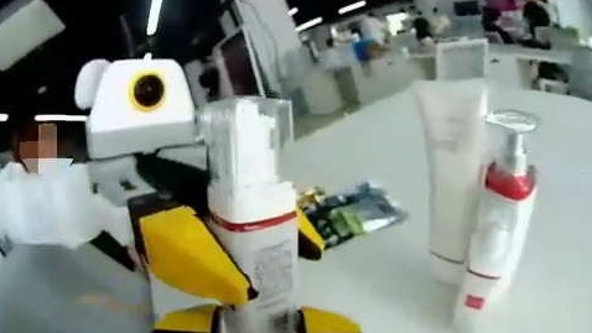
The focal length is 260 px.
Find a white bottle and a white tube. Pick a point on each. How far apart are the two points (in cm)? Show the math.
White bottle: pixel (253, 223), depth: about 8.4 cm
White tube: pixel (451, 105), depth: about 14.0 cm
Offset in the image plane: about 15.0 cm
Depth offset = 14.0 - 8.4 = 5.6 cm
Total distance = sqrt(offset in the image plane^2 + depth offset^2) = sqrt(15.0^2 + 5.6^2) = 16.0 cm
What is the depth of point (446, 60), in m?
1.191
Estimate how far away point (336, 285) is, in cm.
26.0
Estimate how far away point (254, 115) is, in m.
0.081
